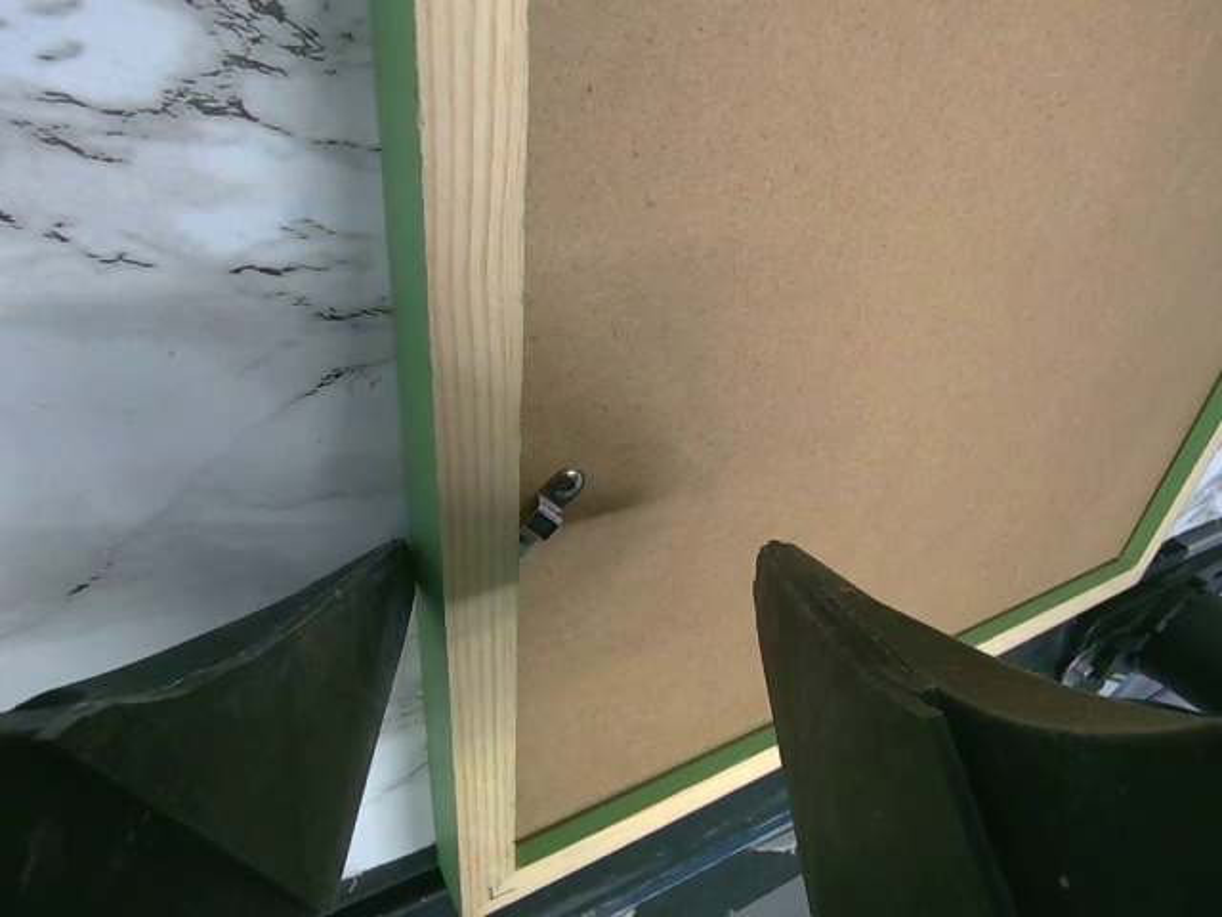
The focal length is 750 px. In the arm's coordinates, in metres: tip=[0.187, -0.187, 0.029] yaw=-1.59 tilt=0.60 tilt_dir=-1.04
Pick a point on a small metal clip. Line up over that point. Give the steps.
Small metal clip: at (554, 507)
Where the gripper would land: (560, 534)
Error right in the image ≈ -0.001 m
Error up in the image ≈ 0.006 m
Image right, in the arm's axes = (cos(yaw), sin(yaw)) = (cos(-1.59), sin(-1.59)) = (-0.019, -1.000)
Image up, in the arm's axes = (-sin(yaw), cos(yaw)) = (1.000, -0.019)
Move = error right * image right + error up * image up = -0.001 * (-0.019, -1.000) + 0.006 * (1.000, -0.019) = (0.006, 0.001) m
Goal = tip + move = (0.187, -0.187) + (0.006, 0.001) = (0.193, -0.186) m
Distance to move = sqrt(0.006^2 + 0.001^2) = 0.006 m
Already lined up (within 0.02 m)? 0.006 < 0.02, so yes
